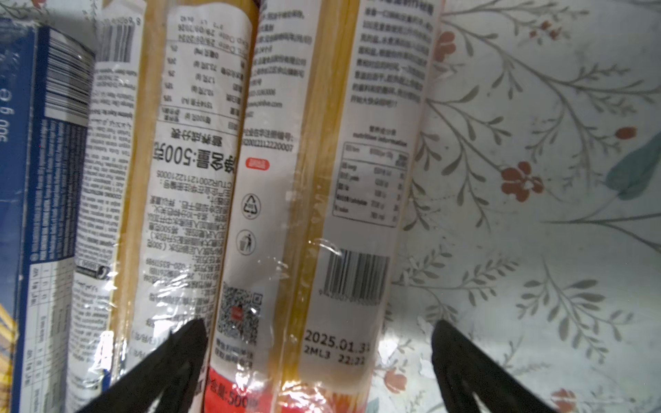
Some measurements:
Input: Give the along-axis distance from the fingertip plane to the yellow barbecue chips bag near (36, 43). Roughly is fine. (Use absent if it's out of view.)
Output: absent
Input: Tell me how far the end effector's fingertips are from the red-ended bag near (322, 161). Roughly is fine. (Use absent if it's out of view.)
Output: 66 mm.
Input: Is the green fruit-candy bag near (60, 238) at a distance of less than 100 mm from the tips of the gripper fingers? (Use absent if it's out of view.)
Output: absent
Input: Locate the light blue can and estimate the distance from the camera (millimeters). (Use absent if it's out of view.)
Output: absent
